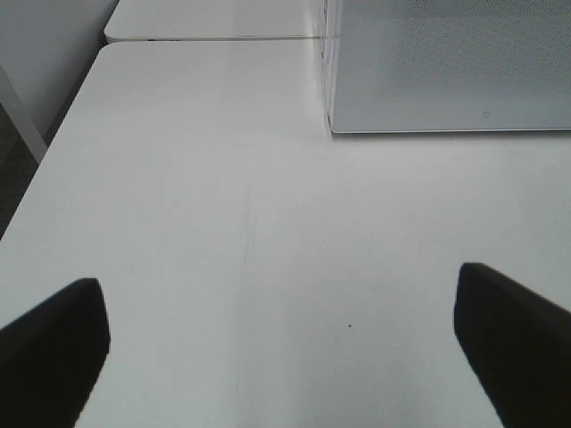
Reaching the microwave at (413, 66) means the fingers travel 141 mm right, 33 mm up and 377 mm forward.
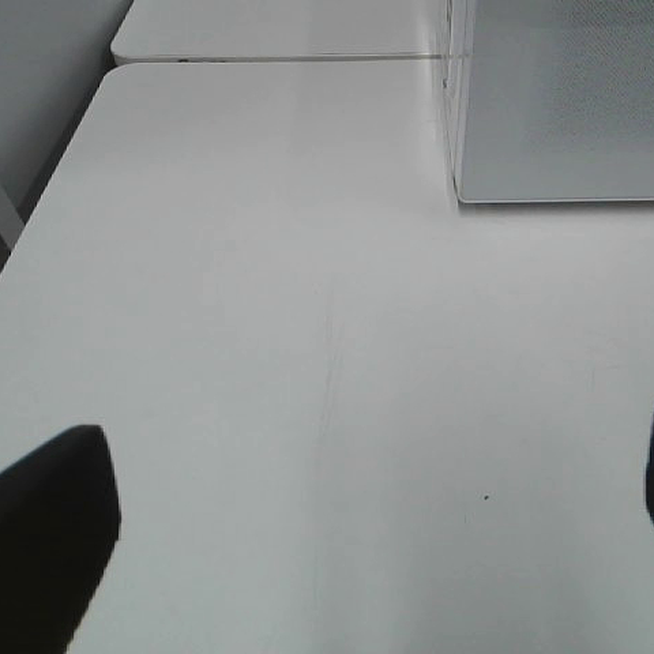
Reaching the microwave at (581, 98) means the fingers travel 139 mm right, 35 mm up and 376 mm forward.
